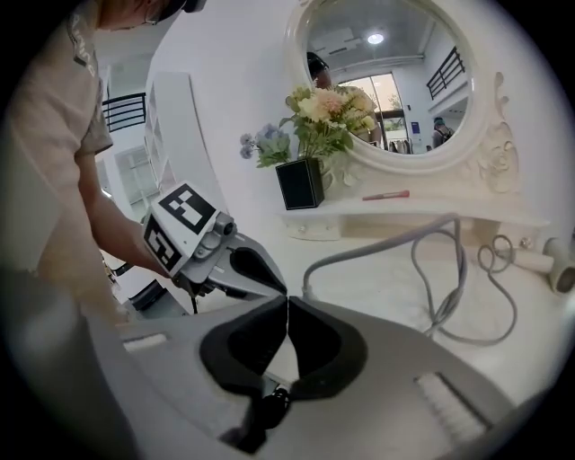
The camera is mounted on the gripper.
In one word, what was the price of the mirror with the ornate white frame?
Unknown
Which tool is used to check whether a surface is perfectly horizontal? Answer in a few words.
A spirit level
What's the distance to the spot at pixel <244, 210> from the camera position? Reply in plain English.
The distance from the camera to the spot at pixel <244, 210> is 80.3 centimetres.
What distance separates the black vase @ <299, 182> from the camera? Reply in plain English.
The distance from the camera to the black vase @ <299, 182> is 31.8 centimetres.
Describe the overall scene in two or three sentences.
A gripper with dark fingertips is in the foreground, near a white dressing table with an ornate round mirror. Flowers in a dark container stand by the mirror, and a grey cord is looped on the tabletop. On the left, a person in a light short-sleeved top is next to another gripper carrying black-and-white square markers.
